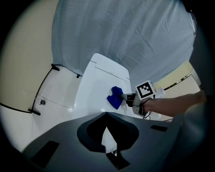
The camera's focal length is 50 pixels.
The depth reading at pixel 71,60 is 58.3 centimetres.
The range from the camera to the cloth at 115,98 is 29.1 centimetres.
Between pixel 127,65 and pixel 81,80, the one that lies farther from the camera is pixel 127,65.
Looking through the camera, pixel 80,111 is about 19.0 centimetres away.
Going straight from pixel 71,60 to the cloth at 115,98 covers 74.5 centimetres.
